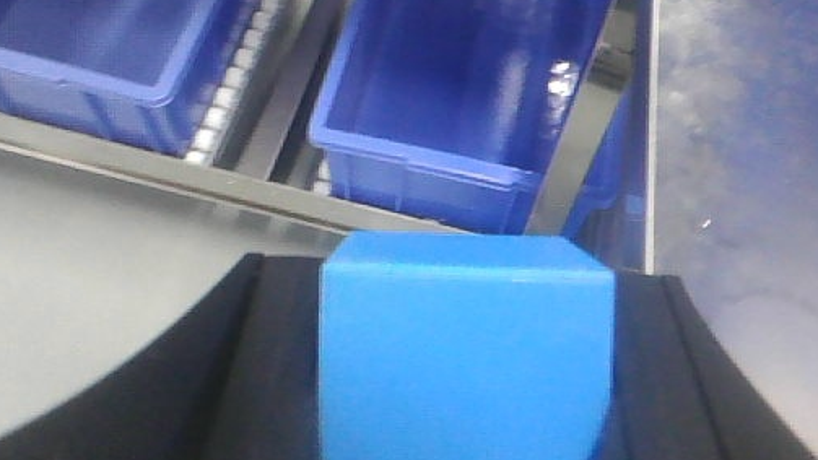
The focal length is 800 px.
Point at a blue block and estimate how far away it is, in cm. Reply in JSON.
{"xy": [465, 347], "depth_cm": 9.6}
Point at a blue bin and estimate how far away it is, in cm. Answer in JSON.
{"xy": [472, 23], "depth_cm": 118.3}
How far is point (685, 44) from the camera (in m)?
0.43
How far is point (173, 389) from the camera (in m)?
0.08
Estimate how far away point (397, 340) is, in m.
0.10
